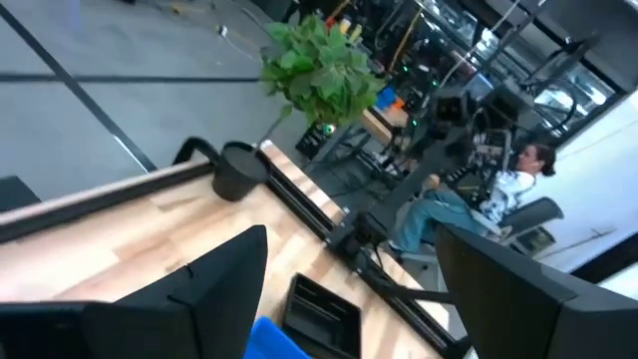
**Depth estimate for the seated person at (511, 187), please.**
7.3 ft

**Find the distance between the seated person at (511, 187) and the spot at (79, 67).**
9.6 ft

**How far is the spot at (572, 148) beyond the spot at (420, 339) as seen from the camera?**
11.2 ft

**Estimate how far from the lens the spot at (79, 67) is.**
6.5 ft

**Depth estimate for the spot at (601, 125), please.**
13.3 ft

**In terms of depth, which comes first from the camera: the spot at (253, 48) or the spot at (139, 115)?**
the spot at (139, 115)

**Where along the depth axis is the spot at (484, 145), counting from the camera?**
1.5 ft

**Using depth, how far is the spot at (420, 339) from the spot at (253, 48)?**
13.8 ft

